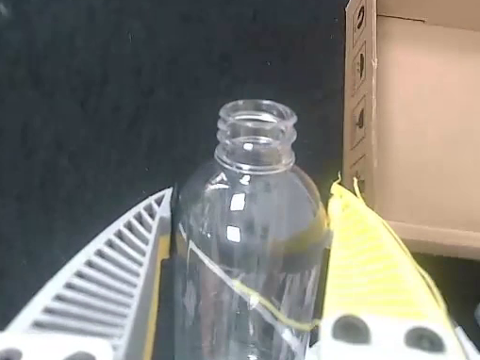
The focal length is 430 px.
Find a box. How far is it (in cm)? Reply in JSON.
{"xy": [447, 111], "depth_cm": 25.8}
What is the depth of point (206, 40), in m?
0.265
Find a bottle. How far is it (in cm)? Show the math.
Pixel: (250, 217)
Edge pixels: (175, 235), (327, 235)
Span in pixels = 327 - 175 = 152 px
True span ~ 4.1 cm
Depth = focal length * true span / span in pixels = 430 * 4.1 / 152 = 11.6 cm
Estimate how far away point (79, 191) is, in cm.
22.7
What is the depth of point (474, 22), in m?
0.272
